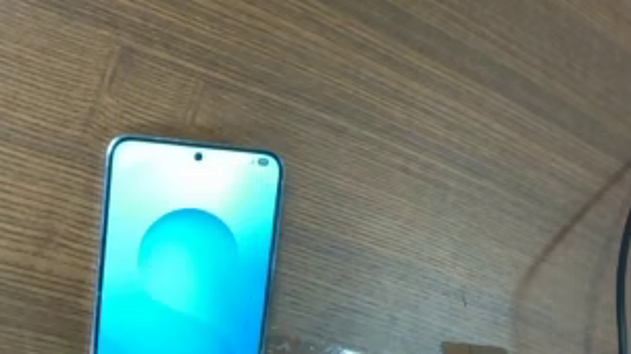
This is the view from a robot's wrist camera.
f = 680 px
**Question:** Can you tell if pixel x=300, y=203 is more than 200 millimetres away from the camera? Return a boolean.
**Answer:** True

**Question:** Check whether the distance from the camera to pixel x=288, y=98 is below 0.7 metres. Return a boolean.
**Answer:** True

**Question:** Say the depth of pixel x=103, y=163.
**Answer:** About 25.9 centimetres from the camera.

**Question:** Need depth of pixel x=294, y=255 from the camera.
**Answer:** 30.2 centimetres or so.

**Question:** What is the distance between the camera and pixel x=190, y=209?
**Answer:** Depth: 26.1 centimetres.

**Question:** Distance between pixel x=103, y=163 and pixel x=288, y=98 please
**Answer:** About 8.4 centimetres.

